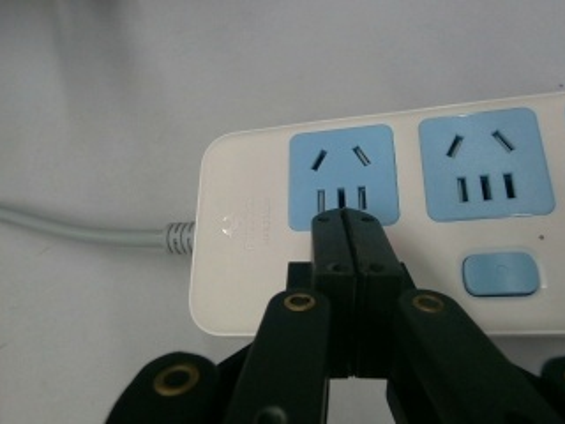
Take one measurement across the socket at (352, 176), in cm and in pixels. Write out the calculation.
Physical span ≈ 3.5 cm
Endpoints: (288, 181), (397, 173)
Span in the image = √((397 − 288)² + (181 − 173)²) = 109 px
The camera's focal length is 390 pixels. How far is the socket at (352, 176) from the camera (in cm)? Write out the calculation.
Depth = focal length × physical span ÷ span in the image = 390 × 3.5 ÷ 109 = 12.5 cm
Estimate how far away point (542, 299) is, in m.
0.099
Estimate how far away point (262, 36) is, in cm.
18.9
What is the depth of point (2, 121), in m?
0.213
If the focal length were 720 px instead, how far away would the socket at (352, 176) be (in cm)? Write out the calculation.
Depth = focal length × physical span ÷ span in the image = 720 × 3.5 ÷ 109 = 23.1 cm
